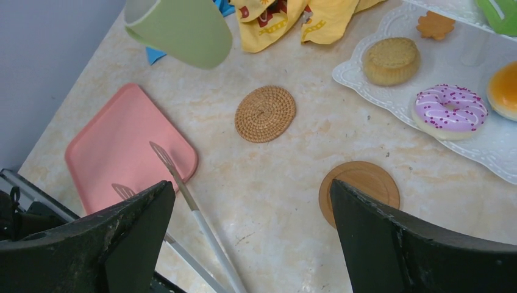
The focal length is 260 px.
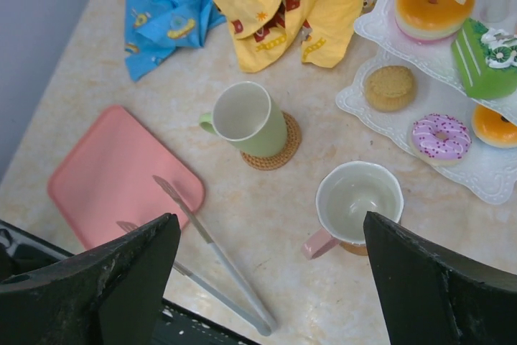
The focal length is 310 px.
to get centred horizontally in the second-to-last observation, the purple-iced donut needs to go left.
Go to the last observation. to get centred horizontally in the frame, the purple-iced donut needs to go left.
